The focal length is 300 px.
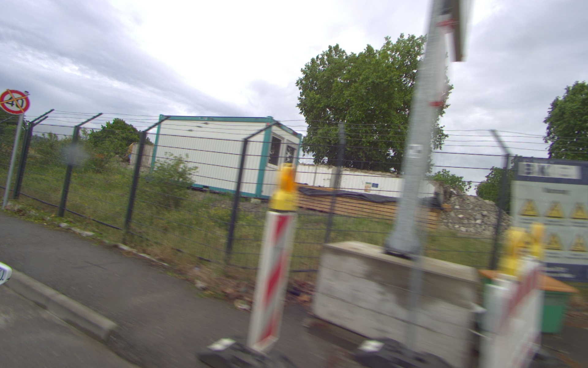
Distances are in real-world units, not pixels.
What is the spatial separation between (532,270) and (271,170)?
8.93m

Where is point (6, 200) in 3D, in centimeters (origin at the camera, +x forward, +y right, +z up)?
(832, -796, -23)

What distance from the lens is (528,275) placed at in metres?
2.60

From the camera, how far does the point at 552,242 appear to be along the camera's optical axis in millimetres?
4454

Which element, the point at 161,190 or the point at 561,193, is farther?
the point at 161,190

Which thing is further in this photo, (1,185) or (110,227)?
(1,185)

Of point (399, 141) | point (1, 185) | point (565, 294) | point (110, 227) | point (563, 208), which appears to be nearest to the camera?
point (565, 294)

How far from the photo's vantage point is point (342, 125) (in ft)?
15.8

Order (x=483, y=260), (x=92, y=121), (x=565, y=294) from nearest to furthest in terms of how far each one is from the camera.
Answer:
(x=565, y=294) → (x=483, y=260) → (x=92, y=121)

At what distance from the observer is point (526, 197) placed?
14.6ft

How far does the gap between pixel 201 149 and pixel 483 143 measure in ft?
32.9

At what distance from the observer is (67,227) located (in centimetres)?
632

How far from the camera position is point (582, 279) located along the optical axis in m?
4.43

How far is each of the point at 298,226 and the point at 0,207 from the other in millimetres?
9791

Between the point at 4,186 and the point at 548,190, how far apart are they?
1440cm

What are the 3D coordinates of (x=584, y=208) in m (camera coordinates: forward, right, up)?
(4.43, 4.23, -0.24)

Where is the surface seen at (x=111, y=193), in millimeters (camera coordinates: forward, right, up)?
(10988, -6666, -23)

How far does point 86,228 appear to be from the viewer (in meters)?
6.31

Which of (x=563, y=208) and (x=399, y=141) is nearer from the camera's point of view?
(x=563, y=208)

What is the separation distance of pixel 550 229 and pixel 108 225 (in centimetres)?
787

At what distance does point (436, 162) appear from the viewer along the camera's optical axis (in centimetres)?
236

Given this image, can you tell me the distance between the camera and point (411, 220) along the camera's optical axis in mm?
3357

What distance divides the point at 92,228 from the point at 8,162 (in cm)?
1171
